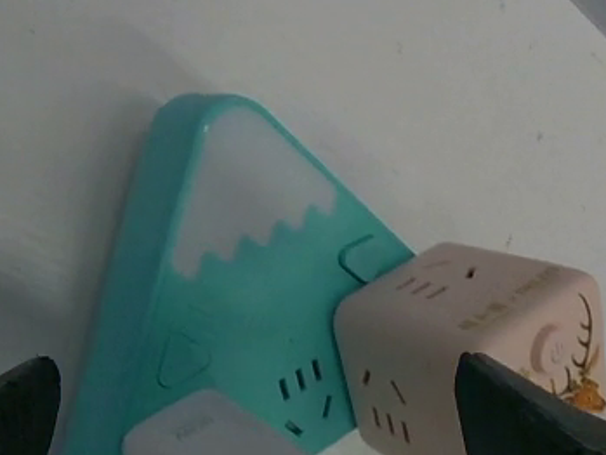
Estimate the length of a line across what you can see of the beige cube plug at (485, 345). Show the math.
True size ≈ 8.3 cm
Endpoints: (361, 435), (586, 274)
Size in pixels = sqrt((586 - 361)^2 + (435 - 274)^2) = 277 px
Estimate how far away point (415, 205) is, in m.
0.28
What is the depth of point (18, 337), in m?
0.20
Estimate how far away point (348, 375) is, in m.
0.21
